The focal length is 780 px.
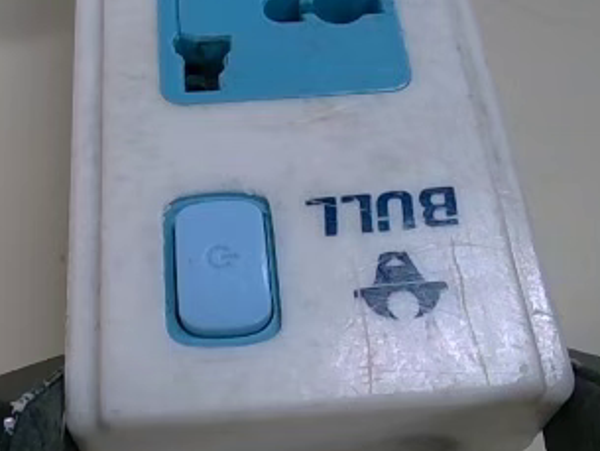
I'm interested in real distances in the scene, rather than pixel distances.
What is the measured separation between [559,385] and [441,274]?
0.02 meters

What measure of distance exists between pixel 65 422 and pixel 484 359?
0.04 m

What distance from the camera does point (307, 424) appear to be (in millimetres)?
81

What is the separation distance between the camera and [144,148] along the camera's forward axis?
0.09 meters

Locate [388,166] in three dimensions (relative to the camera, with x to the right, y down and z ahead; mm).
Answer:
(10, -7, 93)

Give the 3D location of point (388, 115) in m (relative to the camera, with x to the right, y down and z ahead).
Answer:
(0.010, -0.013, 0.097)

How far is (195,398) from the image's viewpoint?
78mm

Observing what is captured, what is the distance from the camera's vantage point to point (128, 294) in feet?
0.27

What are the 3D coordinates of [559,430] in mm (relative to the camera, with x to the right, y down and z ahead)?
(28, 23, 85)

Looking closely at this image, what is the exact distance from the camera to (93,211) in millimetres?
89

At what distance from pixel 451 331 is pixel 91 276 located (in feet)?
0.13

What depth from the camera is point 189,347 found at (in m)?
0.08

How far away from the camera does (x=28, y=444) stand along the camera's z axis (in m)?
0.07

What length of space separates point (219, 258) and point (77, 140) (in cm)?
2.4

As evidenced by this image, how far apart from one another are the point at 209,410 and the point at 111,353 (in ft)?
0.04

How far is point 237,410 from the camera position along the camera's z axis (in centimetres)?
7.8

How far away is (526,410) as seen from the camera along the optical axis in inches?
3.29

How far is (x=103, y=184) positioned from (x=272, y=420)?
3.4 centimetres
